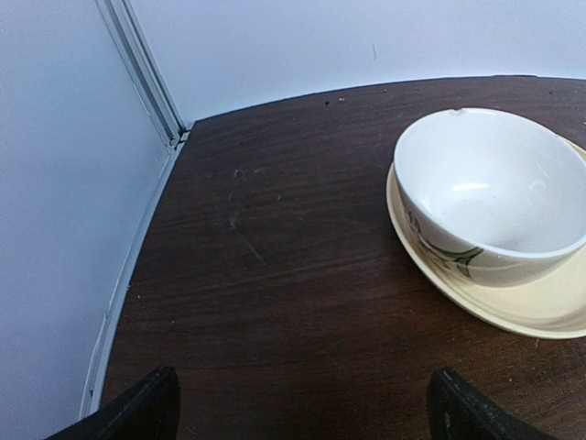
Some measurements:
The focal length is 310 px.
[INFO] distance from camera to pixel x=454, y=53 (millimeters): 349
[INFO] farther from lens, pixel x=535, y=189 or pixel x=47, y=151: pixel x=47, y=151
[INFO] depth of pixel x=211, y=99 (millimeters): 405
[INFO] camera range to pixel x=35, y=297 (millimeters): 173
